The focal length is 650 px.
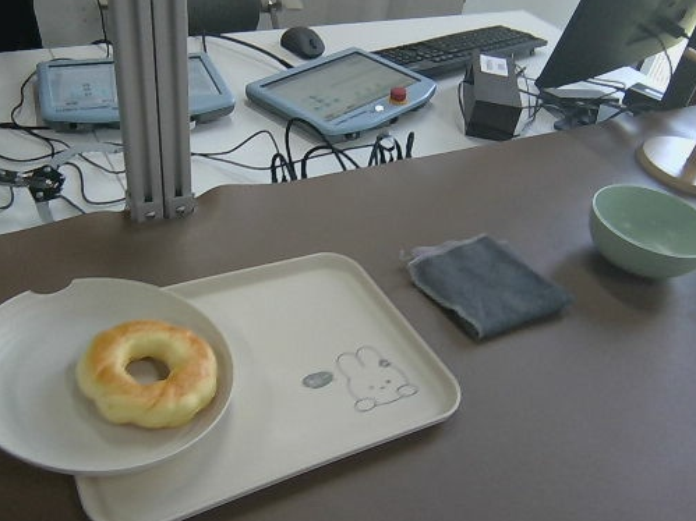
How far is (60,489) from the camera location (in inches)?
17.55

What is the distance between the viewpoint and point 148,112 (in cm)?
62.9

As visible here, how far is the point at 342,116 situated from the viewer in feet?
3.643

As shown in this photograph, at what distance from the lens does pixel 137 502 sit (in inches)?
17.76

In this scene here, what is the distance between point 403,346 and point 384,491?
16.4 cm

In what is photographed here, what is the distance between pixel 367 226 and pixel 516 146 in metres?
0.382

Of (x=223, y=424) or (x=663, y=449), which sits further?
(x=663, y=449)

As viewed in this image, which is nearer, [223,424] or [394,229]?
[223,424]

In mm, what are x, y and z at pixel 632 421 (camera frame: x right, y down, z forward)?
(262, 149, 607)

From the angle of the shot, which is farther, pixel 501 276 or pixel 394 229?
pixel 394 229

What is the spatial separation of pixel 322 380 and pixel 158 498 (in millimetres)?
181

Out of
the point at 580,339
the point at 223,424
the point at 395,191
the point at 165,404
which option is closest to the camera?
the point at 165,404

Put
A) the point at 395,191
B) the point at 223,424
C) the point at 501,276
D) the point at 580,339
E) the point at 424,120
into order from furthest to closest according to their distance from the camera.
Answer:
the point at 424,120 > the point at 395,191 > the point at 501,276 > the point at 580,339 > the point at 223,424

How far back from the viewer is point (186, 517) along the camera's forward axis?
0.448 m

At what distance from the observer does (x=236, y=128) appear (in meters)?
1.095

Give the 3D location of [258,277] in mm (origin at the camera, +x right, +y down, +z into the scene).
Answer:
(-94, 18, 677)

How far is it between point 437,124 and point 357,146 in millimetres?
181

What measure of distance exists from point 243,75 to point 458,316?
0.770 metres

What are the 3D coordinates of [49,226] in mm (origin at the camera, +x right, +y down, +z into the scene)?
(-328, -38, 698)

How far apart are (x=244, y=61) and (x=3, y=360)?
0.934m

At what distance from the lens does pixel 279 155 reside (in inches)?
39.84

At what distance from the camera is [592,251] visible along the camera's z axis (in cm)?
83.5

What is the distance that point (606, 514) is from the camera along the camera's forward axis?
1.694ft
